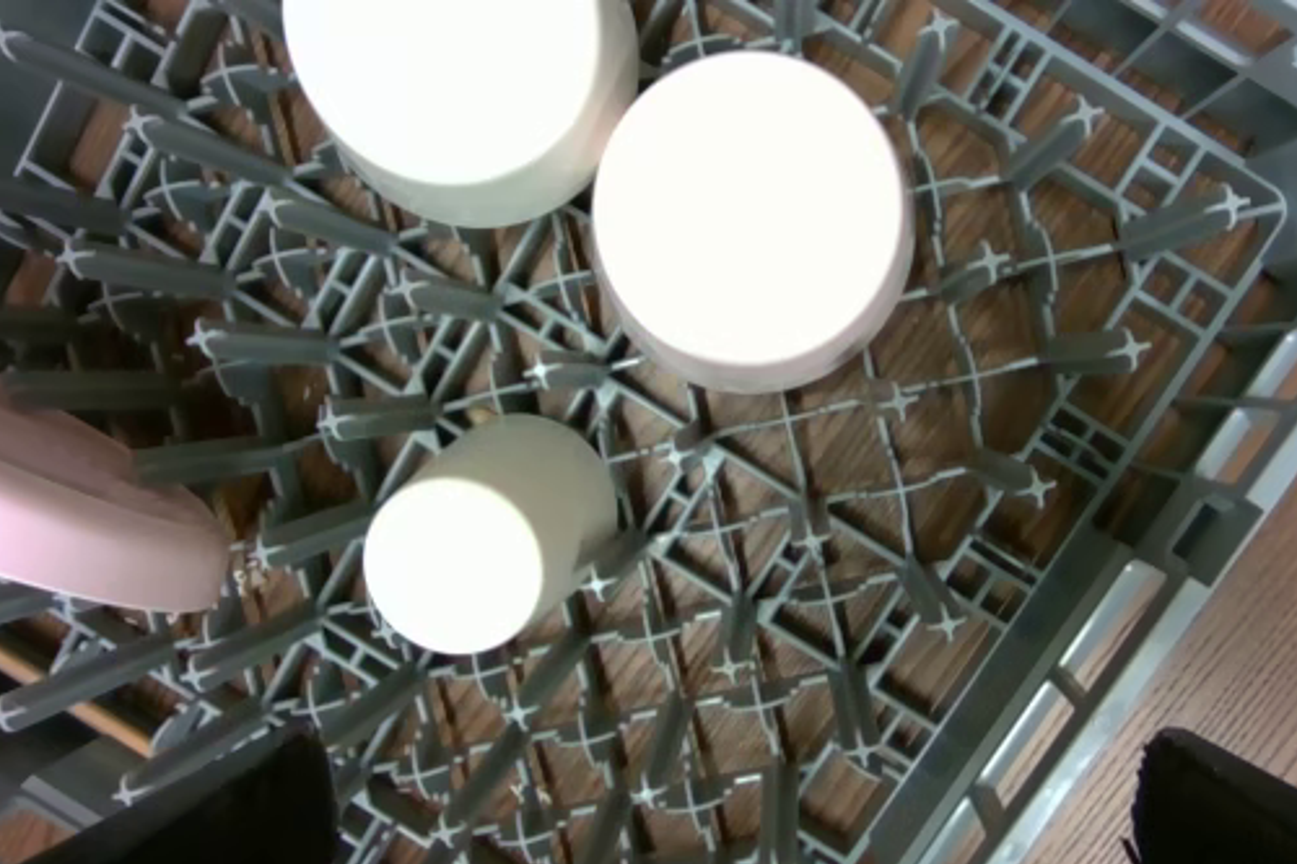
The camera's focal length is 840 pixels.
**Question:** width of the white cup @ column 494, row 528 in inches?
**Answer:** 2.3 inches.

**Question:** Range to the white cup @ column 494, row 528 in inches?
**Answer:** 10.1 inches.

